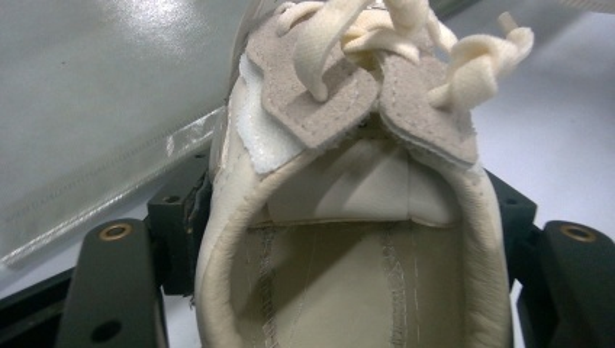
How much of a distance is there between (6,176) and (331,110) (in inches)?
7.44

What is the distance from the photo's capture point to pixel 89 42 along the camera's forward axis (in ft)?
0.658

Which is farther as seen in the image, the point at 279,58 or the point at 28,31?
the point at 28,31

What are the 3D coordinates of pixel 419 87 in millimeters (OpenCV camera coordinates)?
(23, -18, 64)

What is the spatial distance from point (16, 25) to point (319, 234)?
0.249m

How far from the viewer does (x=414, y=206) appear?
68 millimetres

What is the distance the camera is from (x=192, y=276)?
7.3 centimetres

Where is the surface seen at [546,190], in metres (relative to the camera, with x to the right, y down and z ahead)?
(0.137, 0.009, 0.179)

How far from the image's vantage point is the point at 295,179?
68 millimetres

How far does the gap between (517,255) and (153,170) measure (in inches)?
6.34

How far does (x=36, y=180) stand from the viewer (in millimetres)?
161

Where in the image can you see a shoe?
[348,218]

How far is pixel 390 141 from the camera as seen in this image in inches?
2.61

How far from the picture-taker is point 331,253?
89mm

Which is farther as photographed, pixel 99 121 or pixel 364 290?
pixel 99 121

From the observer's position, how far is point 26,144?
16.9cm

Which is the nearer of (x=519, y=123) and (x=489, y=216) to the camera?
(x=489, y=216)

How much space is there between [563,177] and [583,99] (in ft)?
0.223
